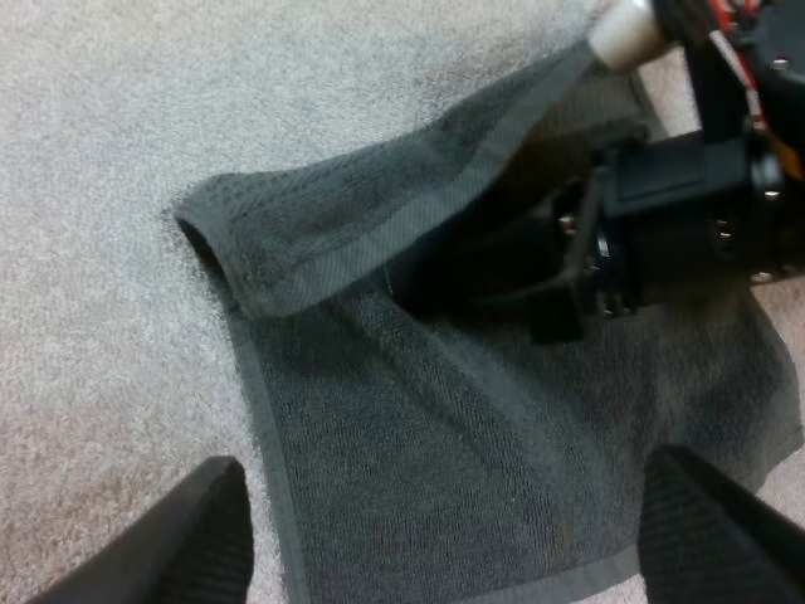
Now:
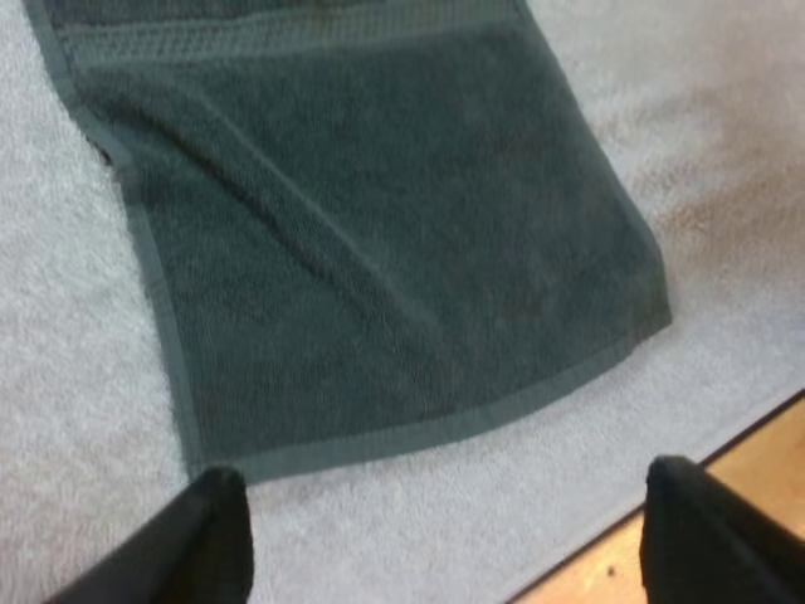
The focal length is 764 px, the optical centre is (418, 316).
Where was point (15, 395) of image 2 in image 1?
hidden
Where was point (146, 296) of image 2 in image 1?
[254, 446]
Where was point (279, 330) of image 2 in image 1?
[394, 480]
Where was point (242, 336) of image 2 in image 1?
[355, 489]
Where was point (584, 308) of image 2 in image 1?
[714, 438]
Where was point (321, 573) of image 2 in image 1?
out of view
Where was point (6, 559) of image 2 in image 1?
out of view
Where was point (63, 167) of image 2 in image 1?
[171, 305]
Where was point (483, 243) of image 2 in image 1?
[607, 368]
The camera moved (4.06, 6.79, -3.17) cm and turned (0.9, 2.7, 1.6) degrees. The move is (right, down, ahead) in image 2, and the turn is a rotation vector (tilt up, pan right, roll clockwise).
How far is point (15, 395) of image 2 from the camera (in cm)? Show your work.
Match in image 1: hidden, so can't triangulate
Depth ≈ 30.6 cm
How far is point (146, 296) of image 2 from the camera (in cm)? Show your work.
Match in image 1: (254, 446)
Lens distortion: small
With the camera's turn undone = (254, 446) rotated by (-0.9, -2.7, -1.6) degrees = (219, 465)
Shift in y = 465 - 296 = 169 px
Pixels from centre = 465 - 316 = 149 px
Depth = (focal length · move down - pixels from centre · move ahead) / shift = (764 · 6.79 - 149 · (-3.17)) / 169 = (5187.56 - (-472.33)) / 169 = 5659.89 / 169 = 33.5 cm
